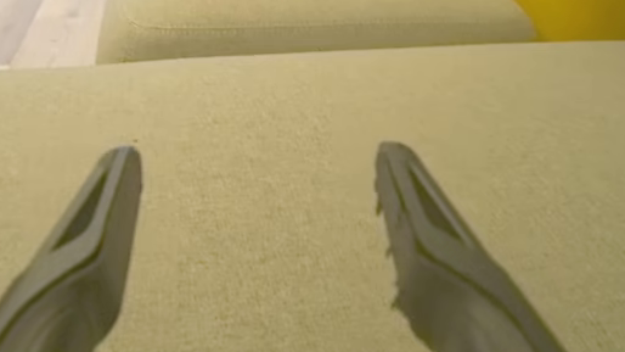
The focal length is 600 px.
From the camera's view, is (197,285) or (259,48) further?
(259,48)

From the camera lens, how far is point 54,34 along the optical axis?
4.523ft

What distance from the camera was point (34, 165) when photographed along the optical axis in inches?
13.59

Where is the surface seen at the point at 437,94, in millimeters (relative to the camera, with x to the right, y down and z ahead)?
(91, -61, 446)

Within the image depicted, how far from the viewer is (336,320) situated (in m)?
0.274

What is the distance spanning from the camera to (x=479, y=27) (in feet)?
2.460

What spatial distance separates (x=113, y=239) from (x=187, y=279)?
20.4 cm

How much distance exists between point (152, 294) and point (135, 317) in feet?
0.044

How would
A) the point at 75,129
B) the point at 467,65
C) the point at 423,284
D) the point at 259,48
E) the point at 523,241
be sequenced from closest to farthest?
1. the point at 423,284
2. the point at 523,241
3. the point at 75,129
4. the point at 467,65
5. the point at 259,48

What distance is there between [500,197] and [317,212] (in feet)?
0.338

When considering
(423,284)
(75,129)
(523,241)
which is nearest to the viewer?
(423,284)

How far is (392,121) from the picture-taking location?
40.5cm

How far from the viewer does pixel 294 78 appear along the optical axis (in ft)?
1.507

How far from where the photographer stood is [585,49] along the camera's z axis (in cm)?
56.2

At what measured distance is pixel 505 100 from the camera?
0.440 meters

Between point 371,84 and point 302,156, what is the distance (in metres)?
0.121

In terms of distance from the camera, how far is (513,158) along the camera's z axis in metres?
0.378

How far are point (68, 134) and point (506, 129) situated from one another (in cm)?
28.8

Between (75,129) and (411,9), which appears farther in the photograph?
(411,9)

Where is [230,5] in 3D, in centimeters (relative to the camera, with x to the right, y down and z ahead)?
(-9.7, -20.1, 67.6)

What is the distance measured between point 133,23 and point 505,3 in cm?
48.5

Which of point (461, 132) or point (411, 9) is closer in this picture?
point (461, 132)

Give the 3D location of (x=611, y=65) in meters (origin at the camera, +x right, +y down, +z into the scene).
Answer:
(0.253, -0.095, 0.519)
